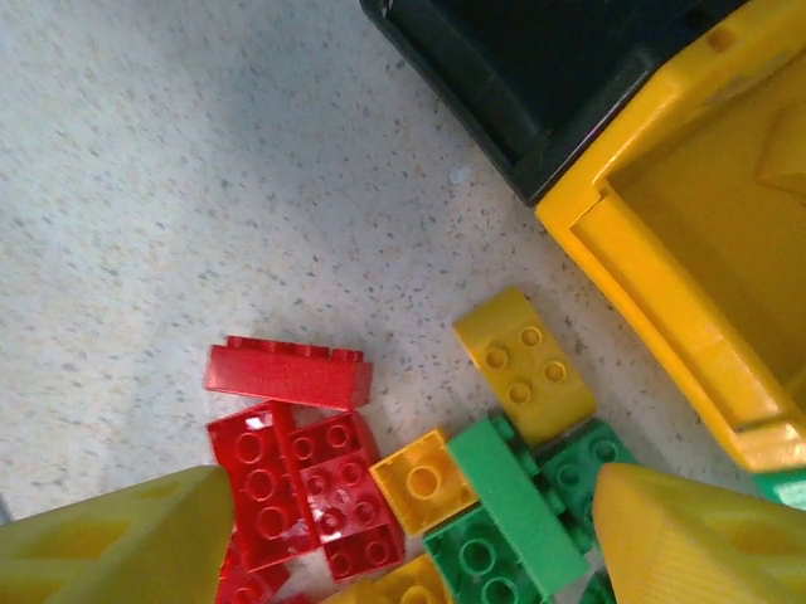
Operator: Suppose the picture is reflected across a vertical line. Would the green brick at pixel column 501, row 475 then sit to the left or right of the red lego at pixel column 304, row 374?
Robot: left
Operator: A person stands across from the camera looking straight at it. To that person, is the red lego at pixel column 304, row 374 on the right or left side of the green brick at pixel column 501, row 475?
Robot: right
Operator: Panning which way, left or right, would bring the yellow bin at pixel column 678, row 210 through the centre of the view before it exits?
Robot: right
